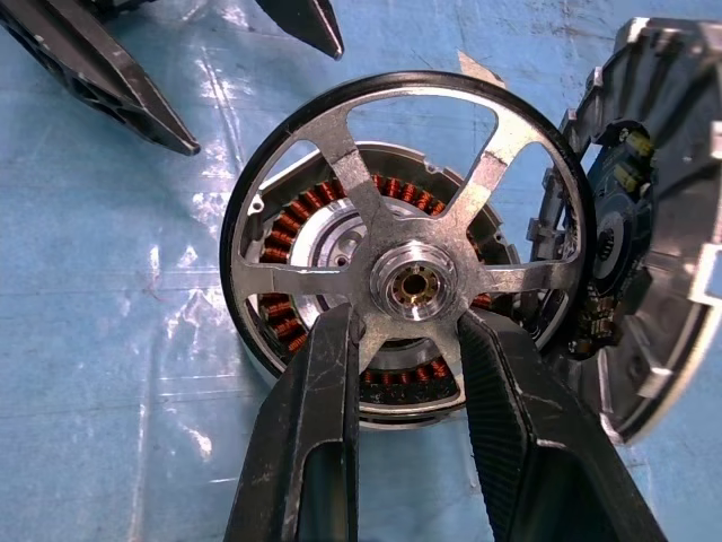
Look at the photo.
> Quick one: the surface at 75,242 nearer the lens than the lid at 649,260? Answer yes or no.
no
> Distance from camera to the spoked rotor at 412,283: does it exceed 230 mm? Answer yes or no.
no
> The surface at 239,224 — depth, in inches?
Looks like 4.0 in.
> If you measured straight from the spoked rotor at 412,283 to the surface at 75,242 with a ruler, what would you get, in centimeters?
Roughly 11.6 cm in a straight line.
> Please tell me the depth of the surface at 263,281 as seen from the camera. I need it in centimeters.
Approximately 10.5 cm.
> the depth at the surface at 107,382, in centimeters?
The depth is 13.3 cm.
